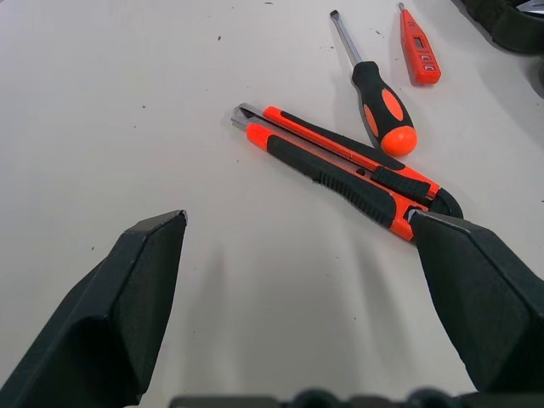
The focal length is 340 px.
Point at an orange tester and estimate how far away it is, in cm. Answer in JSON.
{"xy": [423, 67], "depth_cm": 23.9}
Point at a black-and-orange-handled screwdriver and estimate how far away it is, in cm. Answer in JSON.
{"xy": [389, 123], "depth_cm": 20.3}
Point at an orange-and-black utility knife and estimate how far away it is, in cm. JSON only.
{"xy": [375, 182], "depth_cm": 18.7}
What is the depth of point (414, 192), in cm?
17.9
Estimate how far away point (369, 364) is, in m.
0.151
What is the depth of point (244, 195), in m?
0.198
